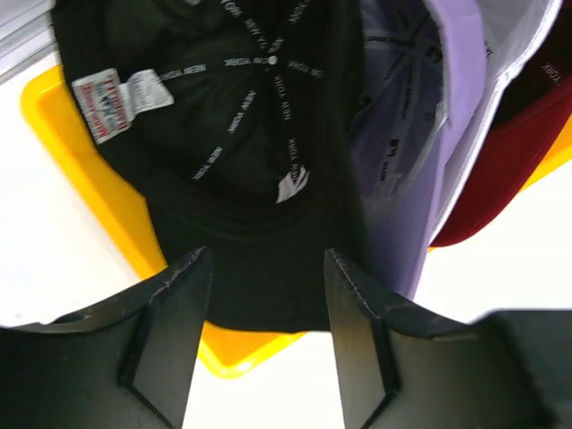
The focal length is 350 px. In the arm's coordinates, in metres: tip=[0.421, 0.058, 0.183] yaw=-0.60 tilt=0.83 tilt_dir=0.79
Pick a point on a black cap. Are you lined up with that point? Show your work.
Black cap: at (219, 103)
Where the gripper would land if it went straight down: (244, 229)
Gap right in the picture ≈ -0.017 m
Gap up in the picture ≈ 0.100 m
Picture right, in the arm's axes = (cos(yaw), sin(yaw)) = (cos(-0.60), sin(-0.60)) = (0.825, -0.565)
Picture up, in the arm's axes = (-sin(yaw), cos(yaw)) = (0.565, 0.825)
Move = gap right * picture right + gap up * picture up = -0.017 * (0.825, -0.565) + 0.100 * (0.565, 0.825) = (0.042, 0.092) m
Goal = tip + move = (0.421, 0.058) + (0.042, 0.092) = (0.463, 0.150) m
Length of the move = sqrt(0.042^2 + 0.092^2) = 0.101 m
Lined up (within 0.02 m)? 0.101 >= 0.02, so no
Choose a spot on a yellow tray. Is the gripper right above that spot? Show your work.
Yellow tray: at (229, 352)
Where the gripper would land if it went straight down: (244, 229)
Gap right in the picture ≈ -0.012 m
Gap up in the picture ≈ -0.092 m
Picture right, in the arm's axes = (cos(yaw), sin(yaw)) = (cos(-0.60), sin(-0.60)) = (0.825, -0.565)
Picture up, in the arm's axes = (-sin(yaw), cos(yaw)) = (0.565, 0.825)
Move = gap right * picture right + gap up * picture up = -0.012 * (0.825, -0.565) + (-0.092) * (0.565, 0.825) = (-0.062, -0.069) m
Goal = tip + move = (0.421, 0.058) + (-0.062, -0.069) = (0.359, -0.011) m
Length of the move = sqrt((-0.062)^2 + (-0.069)^2) = 0.093 m
Lined up (within 0.02 m)? 0.093 >= 0.02, so no
